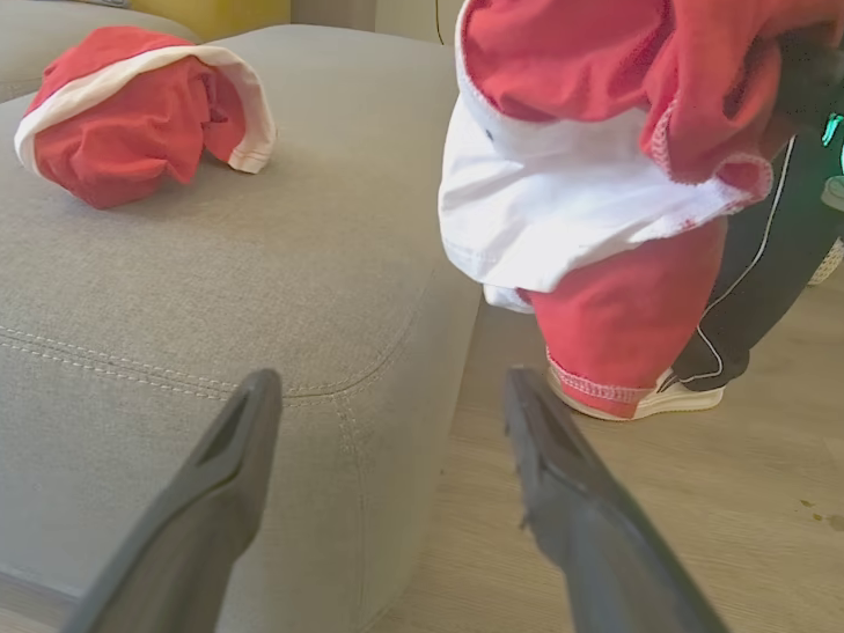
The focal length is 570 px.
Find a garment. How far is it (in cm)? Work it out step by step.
Pixel: (147, 98)
Edge pixels: (15, 139), (258, 80)
Apparent span = sqrt((258 - 15)^2 + (139 - 80)^2) = 250 px
True span: about 16.7 cm
Depth = focal length * true span / apparent span = 570 * 16.7 / 250 = 38.1 cm
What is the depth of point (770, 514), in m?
0.73
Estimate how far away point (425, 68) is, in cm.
86.8
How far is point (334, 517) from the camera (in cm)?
34.1
